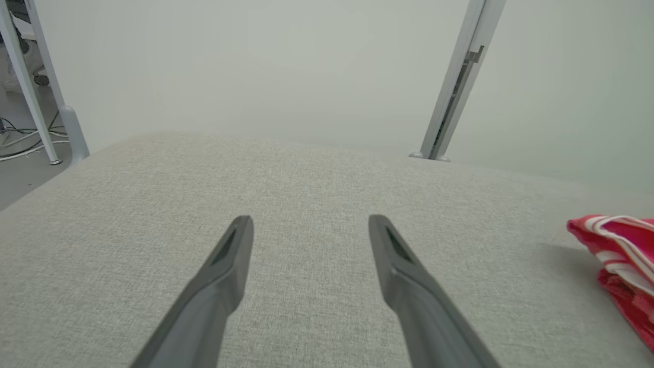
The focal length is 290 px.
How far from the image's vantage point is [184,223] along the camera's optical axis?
249 mm

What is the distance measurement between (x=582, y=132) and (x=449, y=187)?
1.998 ft

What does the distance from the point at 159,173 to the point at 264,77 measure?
0.429m

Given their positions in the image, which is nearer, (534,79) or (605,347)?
(605,347)

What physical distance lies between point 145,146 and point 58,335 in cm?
27.5

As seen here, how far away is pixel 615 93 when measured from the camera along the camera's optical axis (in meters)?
0.658

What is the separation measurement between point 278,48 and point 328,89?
0.466ft

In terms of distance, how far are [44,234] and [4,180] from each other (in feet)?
3.301

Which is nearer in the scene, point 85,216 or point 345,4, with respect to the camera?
point 85,216

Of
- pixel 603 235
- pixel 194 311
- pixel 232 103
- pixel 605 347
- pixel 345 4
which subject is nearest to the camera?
pixel 194 311

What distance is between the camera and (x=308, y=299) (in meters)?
0.200

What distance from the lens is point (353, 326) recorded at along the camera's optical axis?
0.616 feet

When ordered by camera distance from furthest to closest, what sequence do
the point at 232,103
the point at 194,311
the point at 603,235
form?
the point at 232,103
the point at 603,235
the point at 194,311

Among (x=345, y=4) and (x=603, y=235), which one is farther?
(x=345, y=4)

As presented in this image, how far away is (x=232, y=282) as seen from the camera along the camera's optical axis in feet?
0.263

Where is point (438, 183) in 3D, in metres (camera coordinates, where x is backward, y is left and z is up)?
(-0.362, -0.135, 0.000)

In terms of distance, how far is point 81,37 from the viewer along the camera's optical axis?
24.38 inches

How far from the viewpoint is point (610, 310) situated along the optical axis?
21.9 centimetres

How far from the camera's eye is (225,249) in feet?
0.288

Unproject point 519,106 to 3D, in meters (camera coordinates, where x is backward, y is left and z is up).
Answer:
(-0.692, -0.449, 0.180)

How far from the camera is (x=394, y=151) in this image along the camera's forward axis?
76.0 centimetres

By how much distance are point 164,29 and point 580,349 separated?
813 mm

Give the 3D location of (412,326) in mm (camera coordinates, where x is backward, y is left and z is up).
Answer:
(-72, -21, -35)
